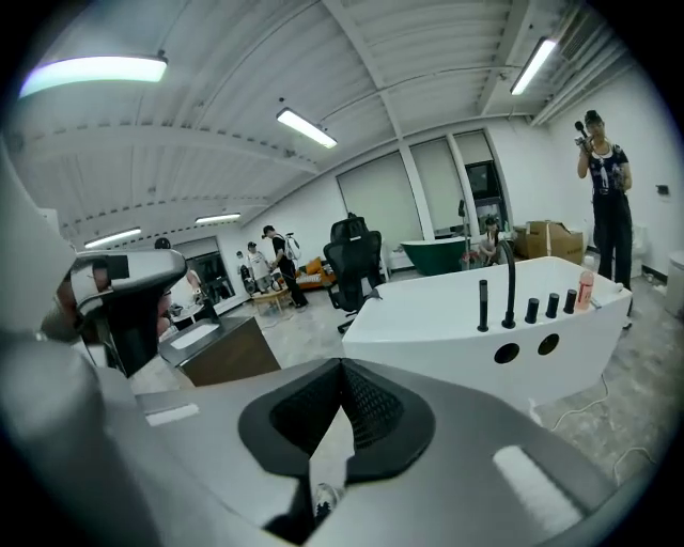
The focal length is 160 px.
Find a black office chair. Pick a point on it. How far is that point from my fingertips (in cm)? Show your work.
Where the fingertips would meet: pixel (332, 352), depth: about 10.7 cm
Black office chair: pixel (353, 261), depth: about 132.3 cm
Forward = object depth - fingertip depth = 132.3 - 10.7 = 121.6 cm
Right of the fingertips: about 9.9 cm
Down from the fingertips: about -18.1 cm
Distance = sqrt(forward^2 + right^2 + down^2) = sqrt(121.6^2 + 9.9^2 + (-18.1)^2) = 123.3 cm
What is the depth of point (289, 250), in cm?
272.7
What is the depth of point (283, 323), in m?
2.54
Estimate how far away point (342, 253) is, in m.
1.28
